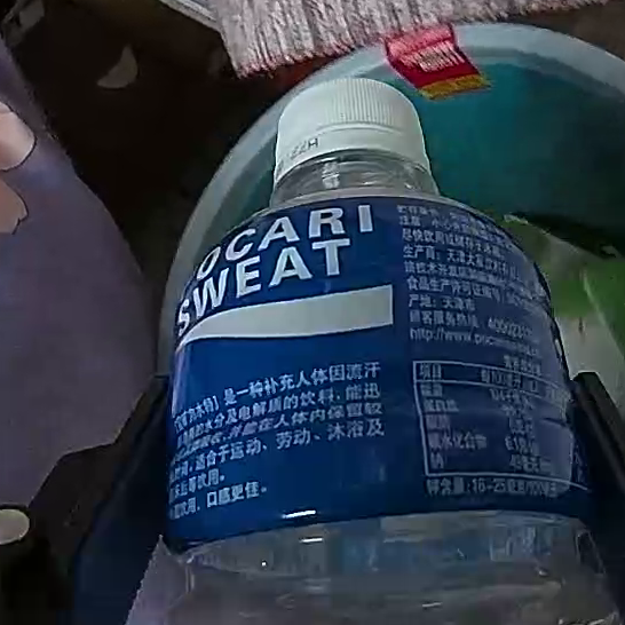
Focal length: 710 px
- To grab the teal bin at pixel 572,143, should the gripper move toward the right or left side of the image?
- right
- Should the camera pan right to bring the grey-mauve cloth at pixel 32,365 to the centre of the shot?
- no
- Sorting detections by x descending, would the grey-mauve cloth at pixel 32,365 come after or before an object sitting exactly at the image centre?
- after
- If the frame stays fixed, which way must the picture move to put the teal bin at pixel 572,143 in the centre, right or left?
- left
